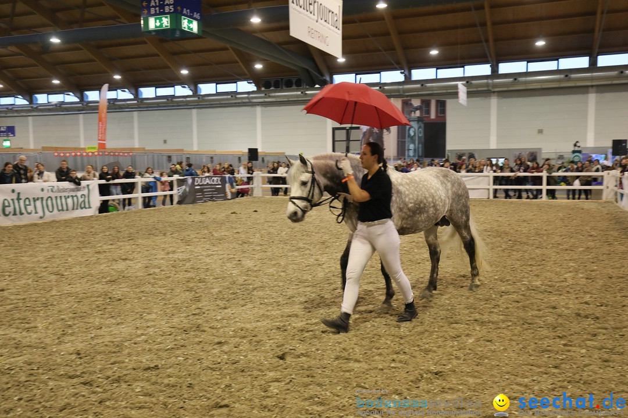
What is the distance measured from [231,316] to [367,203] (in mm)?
1863

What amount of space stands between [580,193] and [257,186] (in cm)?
1359

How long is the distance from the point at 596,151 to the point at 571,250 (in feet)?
60.4

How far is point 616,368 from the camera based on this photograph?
125 inches

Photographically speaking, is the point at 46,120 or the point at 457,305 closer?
the point at 457,305

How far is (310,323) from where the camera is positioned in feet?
13.9

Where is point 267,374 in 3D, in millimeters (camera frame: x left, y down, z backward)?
(343, 1211, -3184)

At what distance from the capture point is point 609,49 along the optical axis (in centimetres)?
2173

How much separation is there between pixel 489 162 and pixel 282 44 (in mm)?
13642

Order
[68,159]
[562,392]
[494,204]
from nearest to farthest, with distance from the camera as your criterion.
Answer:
[562,392] < [494,204] < [68,159]

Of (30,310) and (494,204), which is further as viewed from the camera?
(494,204)

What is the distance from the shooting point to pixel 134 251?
7.82m

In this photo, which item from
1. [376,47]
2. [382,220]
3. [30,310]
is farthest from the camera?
[376,47]

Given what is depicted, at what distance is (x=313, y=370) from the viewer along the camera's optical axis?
3250 millimetres

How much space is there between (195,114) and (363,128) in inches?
613

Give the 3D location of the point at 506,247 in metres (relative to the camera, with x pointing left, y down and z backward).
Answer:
(-3.50, 0.70, -7.91)

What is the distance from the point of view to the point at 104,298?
5.10 m

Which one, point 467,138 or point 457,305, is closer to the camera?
point 457,305

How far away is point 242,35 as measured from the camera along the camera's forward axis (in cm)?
2217

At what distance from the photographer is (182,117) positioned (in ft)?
106

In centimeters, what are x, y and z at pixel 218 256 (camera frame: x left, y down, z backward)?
(163, 81, -747)

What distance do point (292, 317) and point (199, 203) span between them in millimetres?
13250

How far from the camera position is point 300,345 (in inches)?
146
